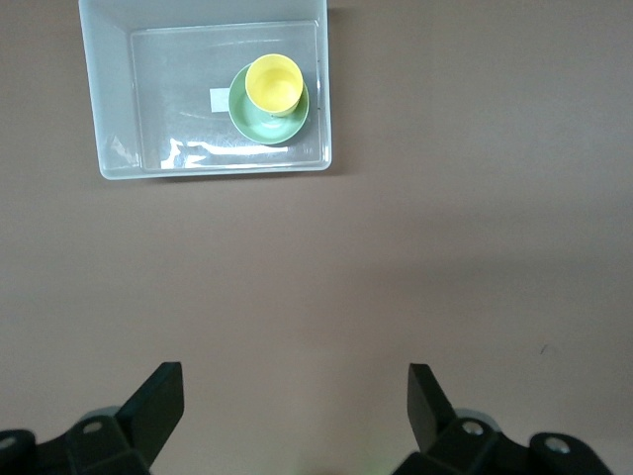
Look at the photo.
**Question:** Horizontal direction for moving the box @ (165, 58) to the cup? (left/right)
**Answer:** right

**Question:** Is the cup too wide to grasp if the fingers open to 4 centimetres? Write 1 for yes and 0 for no.
**Answer:** 1

